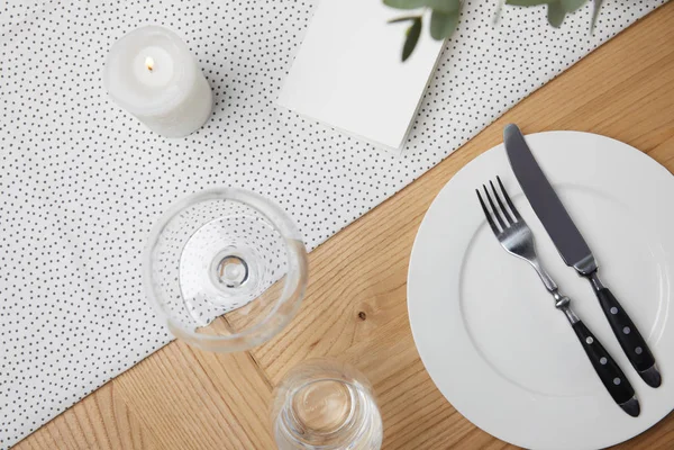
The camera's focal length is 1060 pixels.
In camera coordinates, the dinner knife at (x=575, y=250) has a depth of 73.9 centimeters.
In camera coordinates, the glass rim at (x=279, y=302) has a depth of 72.7 centimeters.
In camera coordinates, the white pillar candle at (x=158, y=81) has a depth of 73.9 centimeters.
In camera coordinates, the black knife handle at (x=627, y=335) has a depth of 73.0 centimeters.
In camera coordinates, the silver fork at (x=527, y=251) has a depth of 74.6 centimeters.
